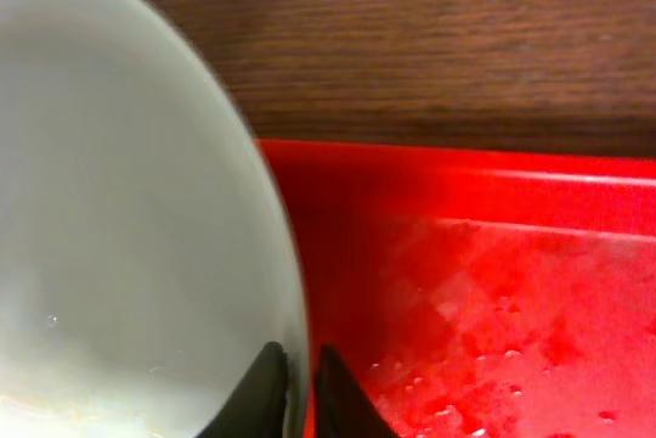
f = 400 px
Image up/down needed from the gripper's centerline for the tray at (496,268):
up
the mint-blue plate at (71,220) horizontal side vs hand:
left
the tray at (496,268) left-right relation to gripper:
right
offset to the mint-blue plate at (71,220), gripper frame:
6.5 cm left, then 2.3 cm up, then 3.0 cm forward
